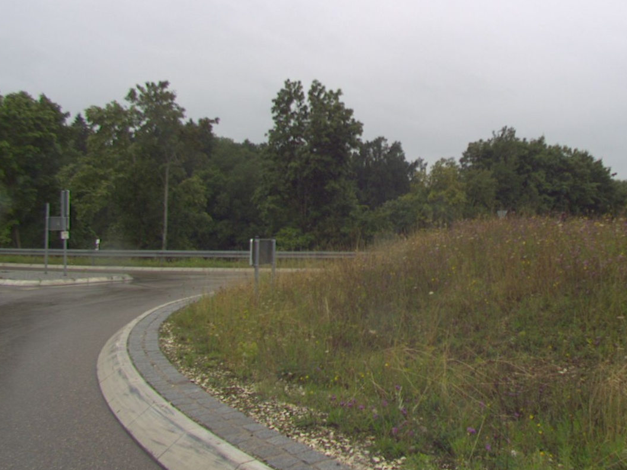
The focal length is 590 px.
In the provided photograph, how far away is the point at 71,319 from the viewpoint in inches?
451

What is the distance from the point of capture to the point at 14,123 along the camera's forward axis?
45140 millimetres

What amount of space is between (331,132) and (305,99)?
5.05 m

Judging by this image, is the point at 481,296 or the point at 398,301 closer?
the point at 481,296

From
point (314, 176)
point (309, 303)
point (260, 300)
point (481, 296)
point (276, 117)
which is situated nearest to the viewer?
point (481, 296)

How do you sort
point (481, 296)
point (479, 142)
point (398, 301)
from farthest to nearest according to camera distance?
point (479, 142)
point (398, 301)
point (481, 296)

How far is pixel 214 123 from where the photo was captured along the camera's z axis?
149 feet

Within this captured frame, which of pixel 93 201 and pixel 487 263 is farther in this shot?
pixel 93 201

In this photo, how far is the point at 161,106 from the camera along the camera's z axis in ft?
141

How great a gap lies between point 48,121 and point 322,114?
22376 millimetres

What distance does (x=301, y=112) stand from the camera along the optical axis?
4009cm

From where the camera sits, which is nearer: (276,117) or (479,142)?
(276,117)

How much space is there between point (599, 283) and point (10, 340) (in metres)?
7.96

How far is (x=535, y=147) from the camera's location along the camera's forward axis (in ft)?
184

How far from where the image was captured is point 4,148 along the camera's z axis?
4343 centimetres

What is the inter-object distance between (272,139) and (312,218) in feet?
20.7

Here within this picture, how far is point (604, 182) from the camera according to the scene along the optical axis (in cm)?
6250

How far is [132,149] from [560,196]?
132 feet

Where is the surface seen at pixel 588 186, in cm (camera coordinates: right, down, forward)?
(2877, -491, 5889)

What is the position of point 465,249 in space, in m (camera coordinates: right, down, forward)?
(2.49, 0.23, 9.51)

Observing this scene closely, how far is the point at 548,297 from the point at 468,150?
50156mm

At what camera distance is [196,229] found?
47.3 m

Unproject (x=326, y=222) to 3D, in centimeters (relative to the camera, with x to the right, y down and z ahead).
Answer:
(90, -80, 3744)
